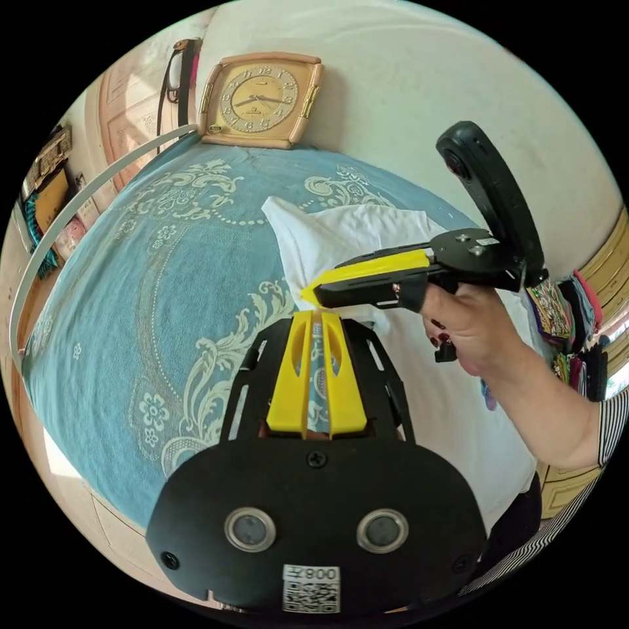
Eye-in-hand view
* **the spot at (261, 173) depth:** 42.2 centimetres
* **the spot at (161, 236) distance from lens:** 27.2 centimetres
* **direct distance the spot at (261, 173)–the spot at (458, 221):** 83.5 centimetres
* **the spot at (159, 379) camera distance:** 18.6 centimetres
